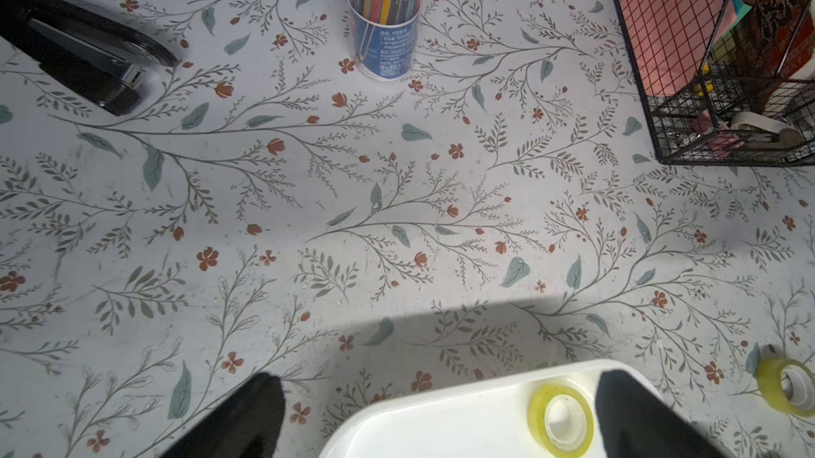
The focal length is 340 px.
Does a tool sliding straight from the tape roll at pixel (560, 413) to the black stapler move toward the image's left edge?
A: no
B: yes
B
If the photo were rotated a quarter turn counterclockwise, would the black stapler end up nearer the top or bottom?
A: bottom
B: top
A
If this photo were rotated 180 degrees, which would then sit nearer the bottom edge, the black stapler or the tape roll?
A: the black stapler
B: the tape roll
A
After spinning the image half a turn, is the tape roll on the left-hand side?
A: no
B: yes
B
